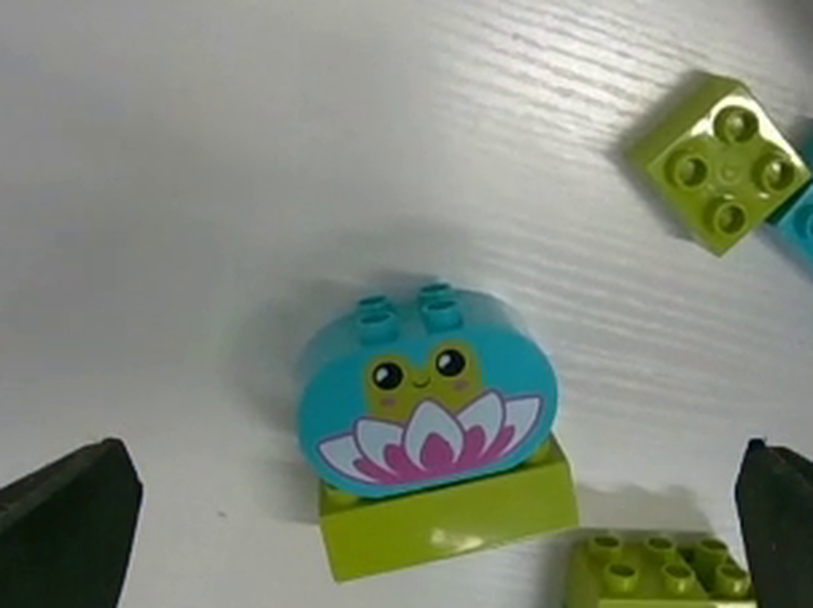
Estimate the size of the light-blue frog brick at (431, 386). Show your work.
Physical size ≈ 6.0 cm
Edges: (299, 413), (547, 363)
Apparent size = √((547 - 299)² + (413 - 363)²) = 253 px
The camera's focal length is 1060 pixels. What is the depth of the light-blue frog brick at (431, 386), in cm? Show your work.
Depth = focal length × physical size / apparent size = 1060 × 6.0 / 253 = 25.1 cm
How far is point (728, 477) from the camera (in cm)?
30.5
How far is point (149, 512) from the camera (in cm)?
28.3
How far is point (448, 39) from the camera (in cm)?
25.7
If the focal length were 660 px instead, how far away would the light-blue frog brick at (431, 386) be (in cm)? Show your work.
Depth = focal length × physical size / apparent size = 660 × 6.0 / 253 = 15.7 cm
